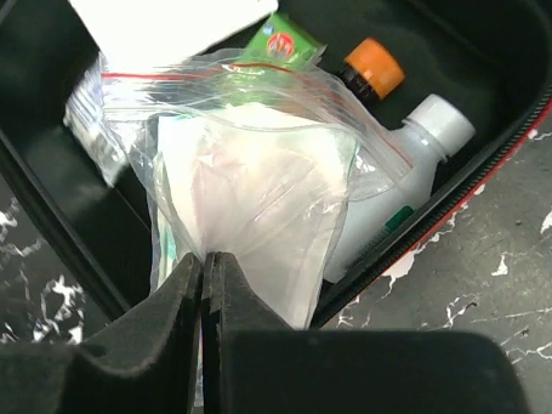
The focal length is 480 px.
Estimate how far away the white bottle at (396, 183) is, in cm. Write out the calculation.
Actual size ≈ 9.8 cm
Edge pixels: (328, 281), (452, 105)
Size in pixels = sqrt((452 - 328)^2 + (281 - 105)^2) = 215 px
Distance = focal length * actual size / size in pixels = 480 * 9.8 / 215 = 21.9 cm
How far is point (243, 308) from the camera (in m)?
0.094
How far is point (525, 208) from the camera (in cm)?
24.2
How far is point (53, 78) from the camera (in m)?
0.336
